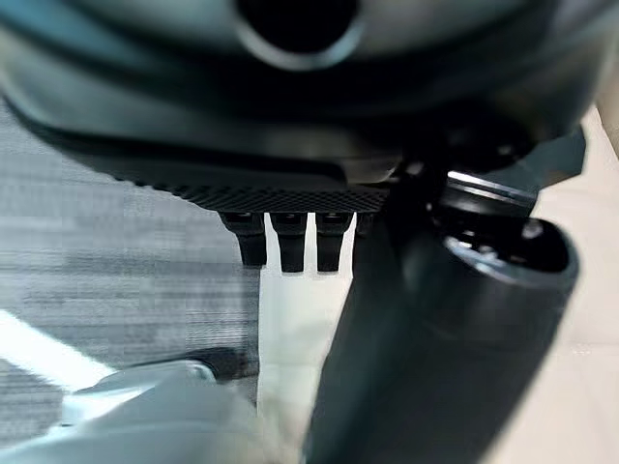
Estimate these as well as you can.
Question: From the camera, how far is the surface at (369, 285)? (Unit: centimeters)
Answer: The surface at (369, 285) sits about 7.8 cm away.

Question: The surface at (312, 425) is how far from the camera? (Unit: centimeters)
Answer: 10.1 cm.

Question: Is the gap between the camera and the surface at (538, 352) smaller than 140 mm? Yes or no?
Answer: Yes.

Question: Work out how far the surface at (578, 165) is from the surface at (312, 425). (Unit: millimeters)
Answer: It comes to 105 mm.

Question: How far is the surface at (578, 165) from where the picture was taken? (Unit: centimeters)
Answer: Around 6.0 cm.

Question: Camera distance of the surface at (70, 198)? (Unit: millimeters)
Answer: Roughly 609 mm from the viewpoint.

